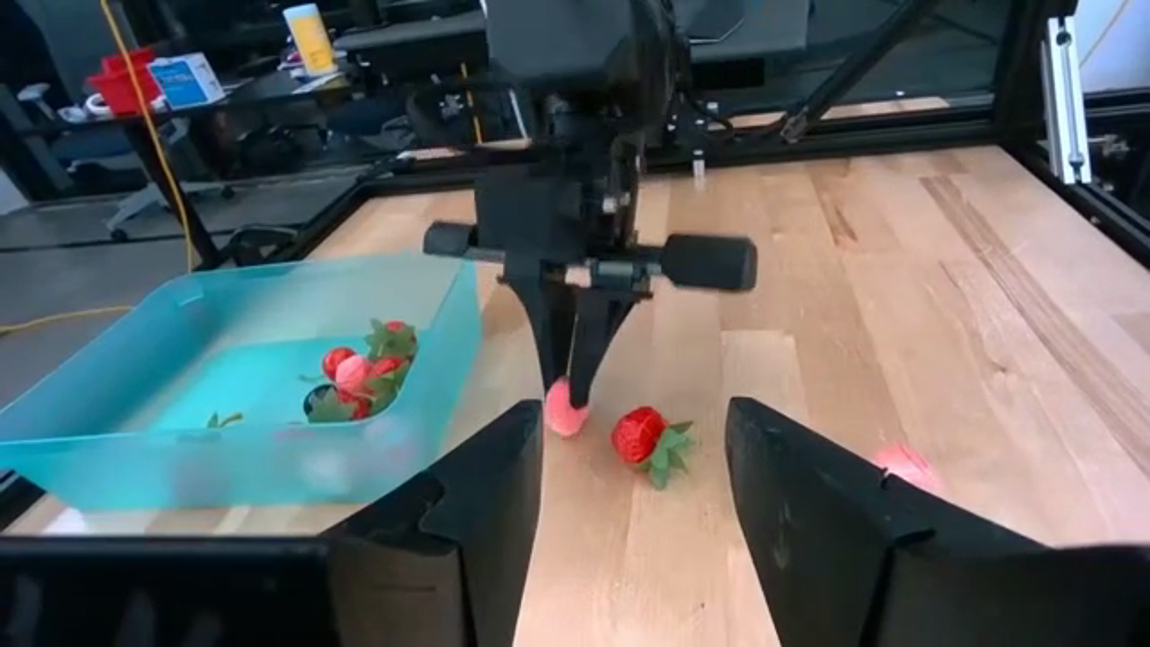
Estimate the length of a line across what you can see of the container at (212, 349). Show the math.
Actual size ≈ 27.6 cm
Edges: (32, 388), (465, 375)
Size in pixels = √((465 − 32)² + (388 − 375)²) = 433 px
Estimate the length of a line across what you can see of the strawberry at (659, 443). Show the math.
Actual size ≈ 3.9 cm
Edges: (625, 415), (683, 463)
Size in pixels = √((683 − 625)² + (463 − 415)²) = 75 px
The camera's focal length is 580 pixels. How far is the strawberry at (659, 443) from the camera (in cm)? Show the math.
Depth = focal length × actual size / size in pixels = 580 × 3.9 / 75 = 30.2 cm
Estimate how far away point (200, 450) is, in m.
0.311
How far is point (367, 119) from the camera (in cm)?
311.8
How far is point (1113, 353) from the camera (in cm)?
33.2
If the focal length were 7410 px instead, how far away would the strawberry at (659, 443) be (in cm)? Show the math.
Depth = focal length × actual size / size in pixels = 7410 × 3.9 / 75 = 385.3 cm
